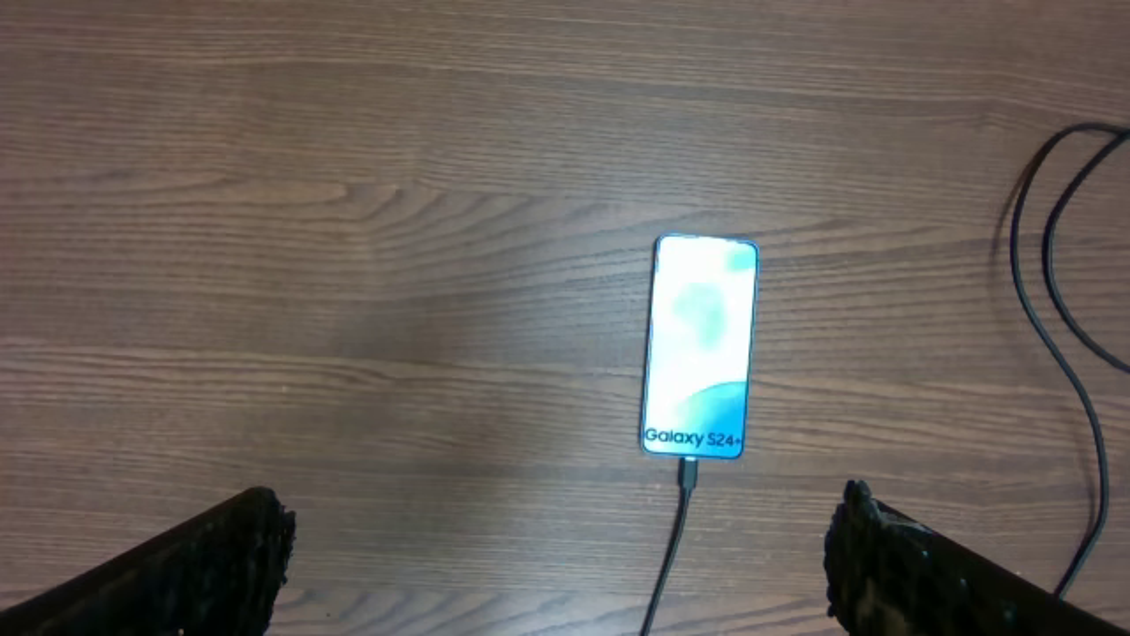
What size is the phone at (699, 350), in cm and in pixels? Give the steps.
True span: about 15.8 cm
Edges: (690, 457), (709, 237)
Apparent span = sqrt((709 - 690)^2 + (457 - 237)^2) = 221 px
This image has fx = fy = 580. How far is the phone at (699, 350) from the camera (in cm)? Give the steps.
Distance from the camera = focal length * true span / apparent span = 580 * 15.8 / 221 = 41.5 cm
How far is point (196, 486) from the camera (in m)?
0.393
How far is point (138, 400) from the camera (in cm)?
39.2
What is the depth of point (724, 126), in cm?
42.7
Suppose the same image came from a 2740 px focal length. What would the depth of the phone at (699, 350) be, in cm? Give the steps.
Distance from the camera = focal length * true span / apparent span = 2740 * 15.8 / 221 = 195.9 cm
